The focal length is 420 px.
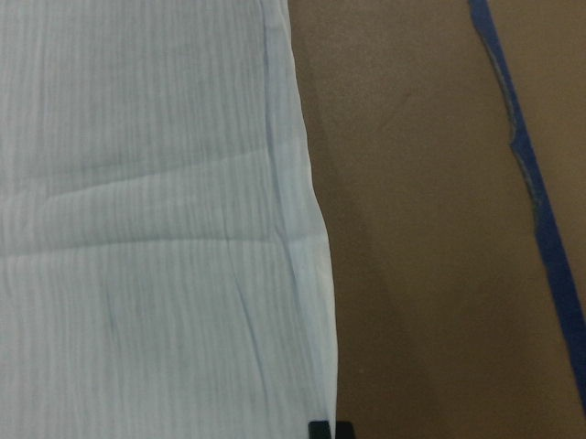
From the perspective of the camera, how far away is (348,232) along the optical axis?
0.187 m

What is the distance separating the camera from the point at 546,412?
0.163m

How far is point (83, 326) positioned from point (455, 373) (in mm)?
159

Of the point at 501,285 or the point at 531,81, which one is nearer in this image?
the point at 501,285

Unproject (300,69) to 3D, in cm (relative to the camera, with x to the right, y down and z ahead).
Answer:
(0.3, -7.4, 21.0)

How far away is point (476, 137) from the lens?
193mm

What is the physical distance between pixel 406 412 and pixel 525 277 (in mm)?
74

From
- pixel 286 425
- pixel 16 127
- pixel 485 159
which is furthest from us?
pixel 16 127

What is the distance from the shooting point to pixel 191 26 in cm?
22.1

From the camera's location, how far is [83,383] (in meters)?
0.180

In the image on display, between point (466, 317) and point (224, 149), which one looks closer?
point (466, 317)

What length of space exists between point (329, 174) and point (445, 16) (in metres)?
0.101

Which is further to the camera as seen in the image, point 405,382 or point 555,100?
point 555,100

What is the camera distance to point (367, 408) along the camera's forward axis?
0.553 feet

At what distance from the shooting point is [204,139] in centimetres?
20.4

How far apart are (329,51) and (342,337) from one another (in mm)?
138

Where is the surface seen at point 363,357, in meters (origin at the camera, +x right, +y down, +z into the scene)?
(0.028, 0.057, 0.173)

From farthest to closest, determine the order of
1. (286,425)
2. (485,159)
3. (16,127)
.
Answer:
(16,127), (485,159), (286,425)

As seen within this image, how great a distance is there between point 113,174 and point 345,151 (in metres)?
0.112

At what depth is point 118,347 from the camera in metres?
0.182

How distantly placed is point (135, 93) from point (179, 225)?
75mm

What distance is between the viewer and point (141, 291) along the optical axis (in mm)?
188

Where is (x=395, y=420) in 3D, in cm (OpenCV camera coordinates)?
(4.0, 8.0, 16.7)
